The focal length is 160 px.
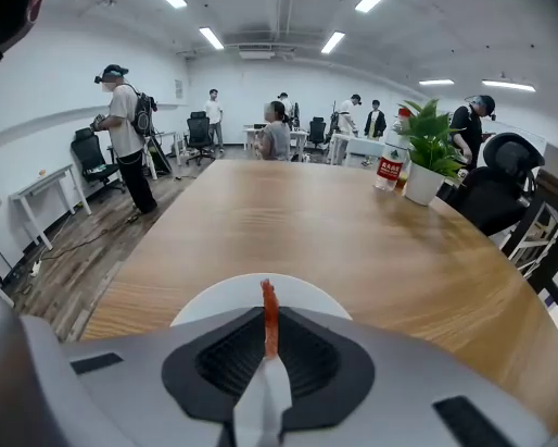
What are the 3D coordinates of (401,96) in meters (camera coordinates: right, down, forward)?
(4.271, -4.400, 4.171)

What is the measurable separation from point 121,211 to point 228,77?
5.19 m

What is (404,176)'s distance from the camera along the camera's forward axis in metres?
0.51

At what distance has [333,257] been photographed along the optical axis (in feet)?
0.73

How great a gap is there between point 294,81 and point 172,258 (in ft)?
20.13

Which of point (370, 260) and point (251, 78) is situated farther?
point (251, 78)

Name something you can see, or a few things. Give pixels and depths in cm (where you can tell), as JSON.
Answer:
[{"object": "round white plate", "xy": [214, 298]}, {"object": "wooden desk", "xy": [332, 224], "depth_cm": 29.0}, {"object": "light wooden table", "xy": [354, 228], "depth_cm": 28.3}, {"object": "thin orange-red shrimp", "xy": [269, 298]}]

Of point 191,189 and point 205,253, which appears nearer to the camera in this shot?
point 205,253

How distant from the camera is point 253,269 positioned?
0.638 ft

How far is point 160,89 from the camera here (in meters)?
3.00

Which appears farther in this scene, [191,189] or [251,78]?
[251,78]

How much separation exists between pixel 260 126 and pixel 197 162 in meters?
1.83

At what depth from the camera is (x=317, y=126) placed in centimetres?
492.9

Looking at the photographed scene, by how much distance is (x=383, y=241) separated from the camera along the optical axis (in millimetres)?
257

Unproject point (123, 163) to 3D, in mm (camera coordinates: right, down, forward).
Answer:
(-1585, -629, 1235)

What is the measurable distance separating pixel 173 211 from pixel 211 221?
95mm

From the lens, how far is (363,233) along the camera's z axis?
0.27 metres

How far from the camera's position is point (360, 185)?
1.592ft
